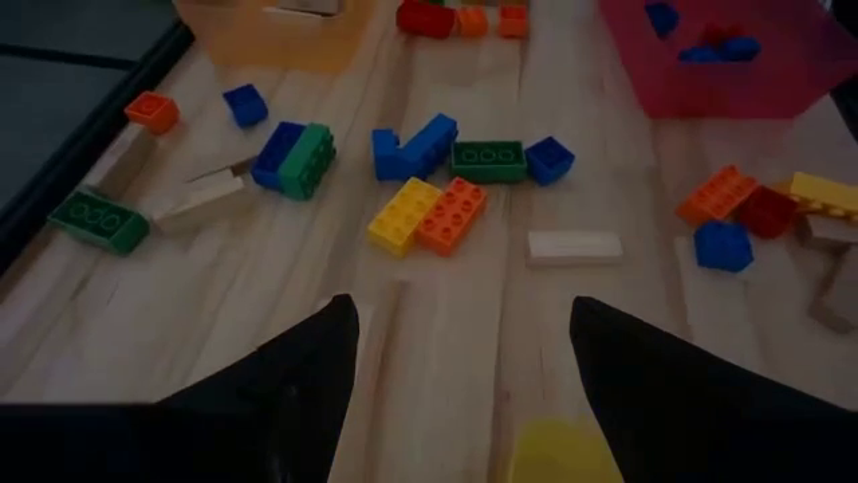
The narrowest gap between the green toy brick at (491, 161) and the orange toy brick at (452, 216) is 1.2 centimetres.
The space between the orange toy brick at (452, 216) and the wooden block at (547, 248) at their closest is 4.2 centimetres.
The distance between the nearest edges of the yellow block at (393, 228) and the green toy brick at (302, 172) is 6.7 centimetres.
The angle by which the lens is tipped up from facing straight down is 34°.
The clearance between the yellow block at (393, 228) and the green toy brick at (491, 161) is 2.4 centimetres.
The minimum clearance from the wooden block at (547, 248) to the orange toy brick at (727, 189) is 7.4 centimetres.
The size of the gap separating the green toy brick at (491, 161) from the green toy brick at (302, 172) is 10.5 centimetres.
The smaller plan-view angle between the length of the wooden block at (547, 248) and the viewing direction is 90°.
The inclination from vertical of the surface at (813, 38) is 3°.
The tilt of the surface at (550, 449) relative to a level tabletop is 1°.
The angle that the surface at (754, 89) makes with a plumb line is 3°.
